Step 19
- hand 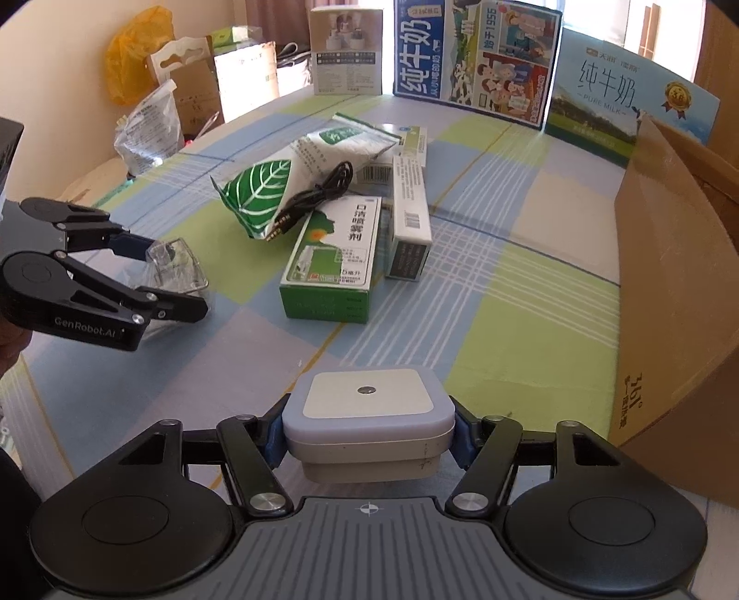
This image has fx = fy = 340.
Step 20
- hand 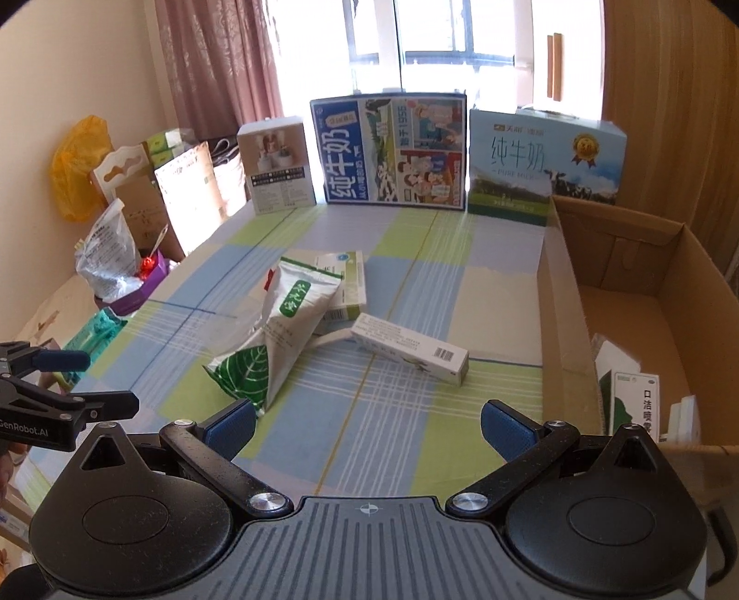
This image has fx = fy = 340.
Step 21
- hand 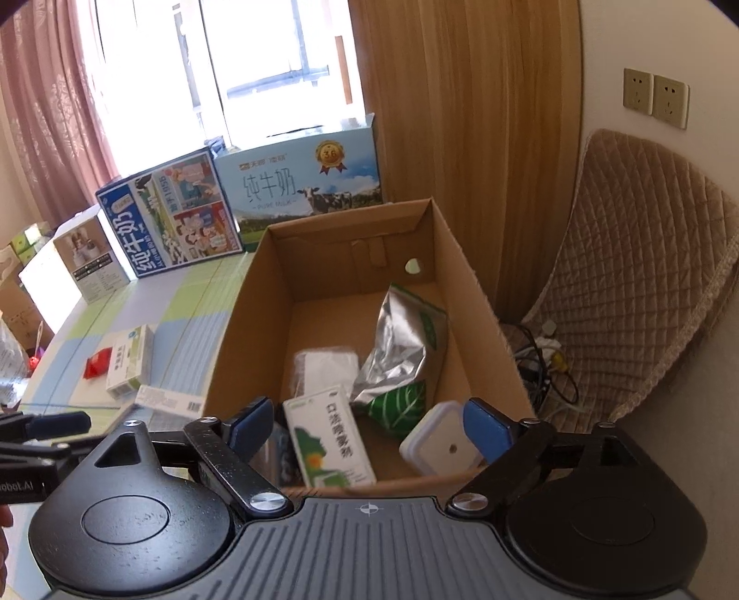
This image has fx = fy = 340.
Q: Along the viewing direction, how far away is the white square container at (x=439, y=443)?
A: 258 mm
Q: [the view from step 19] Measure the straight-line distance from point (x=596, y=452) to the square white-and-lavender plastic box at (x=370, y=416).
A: 68 mm
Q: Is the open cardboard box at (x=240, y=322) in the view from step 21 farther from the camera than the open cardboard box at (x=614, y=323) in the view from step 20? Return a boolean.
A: False
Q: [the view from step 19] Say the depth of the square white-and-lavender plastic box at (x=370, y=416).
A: 105 mm
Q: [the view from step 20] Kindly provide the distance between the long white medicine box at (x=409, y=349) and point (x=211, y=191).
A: 1354 mm
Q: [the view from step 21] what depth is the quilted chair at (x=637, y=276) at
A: 478 mm
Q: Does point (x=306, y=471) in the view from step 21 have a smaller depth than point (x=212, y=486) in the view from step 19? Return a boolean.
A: False
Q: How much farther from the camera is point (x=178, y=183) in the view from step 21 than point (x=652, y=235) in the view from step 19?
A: 333 mm
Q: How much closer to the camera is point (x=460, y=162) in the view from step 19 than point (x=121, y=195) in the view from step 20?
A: 623 mm
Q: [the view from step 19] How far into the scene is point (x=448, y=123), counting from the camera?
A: 458 mm
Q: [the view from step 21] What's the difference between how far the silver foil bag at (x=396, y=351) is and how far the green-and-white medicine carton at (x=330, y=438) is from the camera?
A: 68 mm
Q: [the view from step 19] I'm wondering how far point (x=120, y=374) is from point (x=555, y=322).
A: 313 mm
